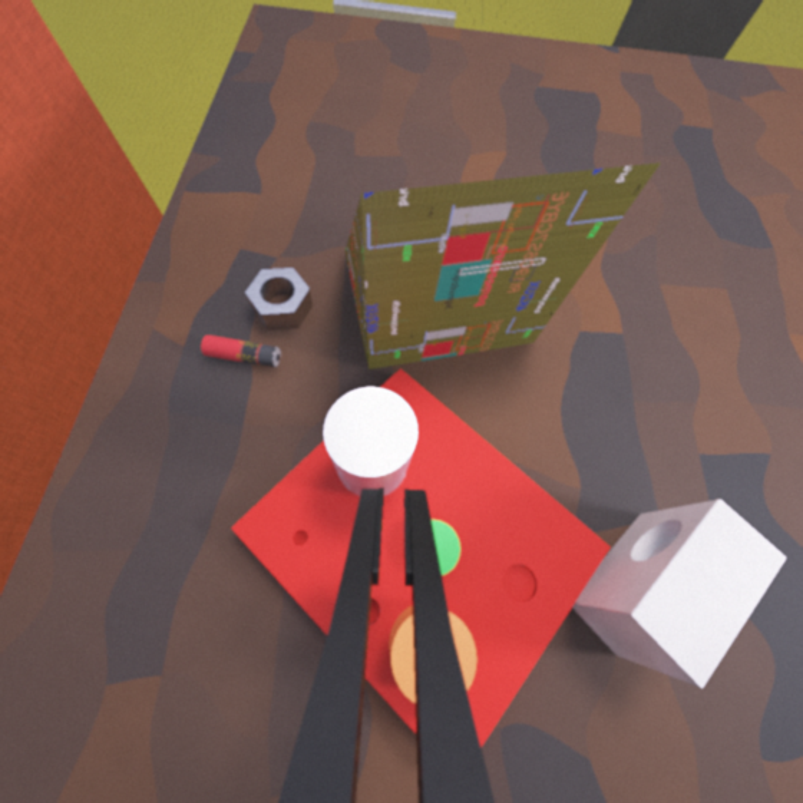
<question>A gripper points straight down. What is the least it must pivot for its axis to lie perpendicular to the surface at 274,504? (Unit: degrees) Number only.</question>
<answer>0</answer>
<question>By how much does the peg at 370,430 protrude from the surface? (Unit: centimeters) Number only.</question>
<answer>6.4</answer>
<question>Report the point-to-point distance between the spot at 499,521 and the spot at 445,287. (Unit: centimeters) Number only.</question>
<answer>13.9</answer>
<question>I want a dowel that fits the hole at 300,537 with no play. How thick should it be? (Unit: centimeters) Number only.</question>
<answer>0.9</answer>
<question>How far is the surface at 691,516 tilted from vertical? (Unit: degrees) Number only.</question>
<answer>0</answer>
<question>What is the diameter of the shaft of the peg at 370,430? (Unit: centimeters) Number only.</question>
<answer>4.3</answer>
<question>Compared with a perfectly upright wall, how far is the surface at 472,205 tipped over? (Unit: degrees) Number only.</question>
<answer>0</answer>
